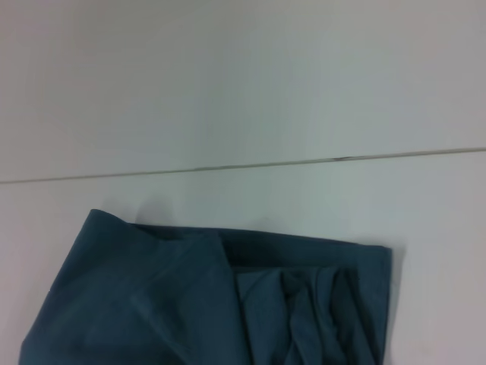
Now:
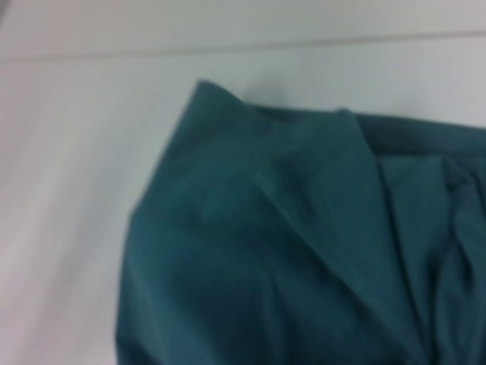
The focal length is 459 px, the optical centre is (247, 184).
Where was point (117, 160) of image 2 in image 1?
[15, 277]
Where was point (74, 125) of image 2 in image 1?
out of view
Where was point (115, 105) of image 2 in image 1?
[14, 222]
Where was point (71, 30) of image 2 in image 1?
out of view
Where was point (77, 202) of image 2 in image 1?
out of view
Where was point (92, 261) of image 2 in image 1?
out of view
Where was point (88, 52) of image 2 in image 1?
out of view
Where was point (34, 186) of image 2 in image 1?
out of view
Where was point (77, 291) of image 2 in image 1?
out of view
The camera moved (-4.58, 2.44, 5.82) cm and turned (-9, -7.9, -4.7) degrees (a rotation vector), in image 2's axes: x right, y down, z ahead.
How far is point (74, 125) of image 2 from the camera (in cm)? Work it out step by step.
Same point in image 1: out of view, so can't triangulate
Estimated depth ≈ 53.0 cm
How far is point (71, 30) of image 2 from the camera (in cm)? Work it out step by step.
Same point in image 1: out of view, so can't triangulate
Estimated depth ≈ 61.3 cm
